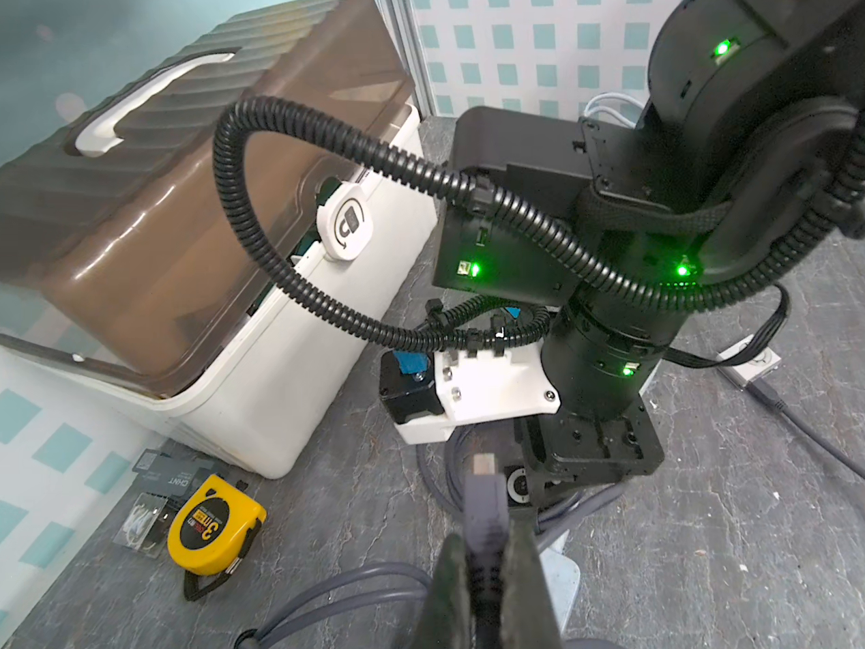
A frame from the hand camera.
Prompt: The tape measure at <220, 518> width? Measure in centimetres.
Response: 5.8 centimetres

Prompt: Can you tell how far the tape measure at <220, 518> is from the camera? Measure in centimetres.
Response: 33.2 centimetres

